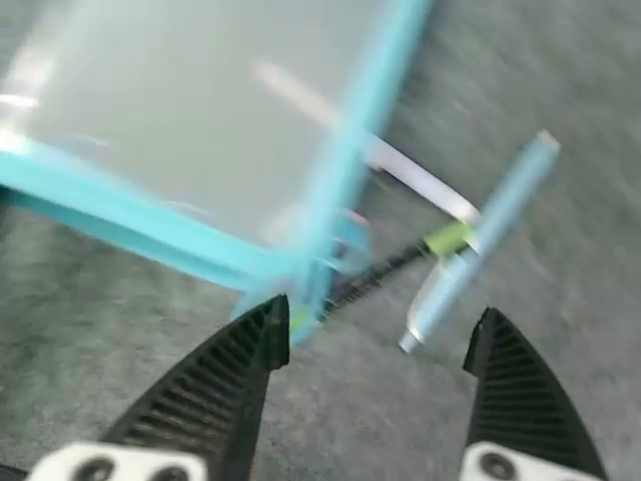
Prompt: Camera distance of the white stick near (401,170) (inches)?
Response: Approximately 9.9 in.

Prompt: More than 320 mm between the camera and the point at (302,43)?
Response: No.

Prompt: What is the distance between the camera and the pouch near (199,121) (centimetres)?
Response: Approximately 24.6 cm.

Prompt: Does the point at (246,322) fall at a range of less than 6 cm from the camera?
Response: No.

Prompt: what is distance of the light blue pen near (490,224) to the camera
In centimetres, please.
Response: Approximately 26.0 cm.

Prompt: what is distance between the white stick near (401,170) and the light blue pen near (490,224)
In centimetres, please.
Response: Approximately 6.1 cm.

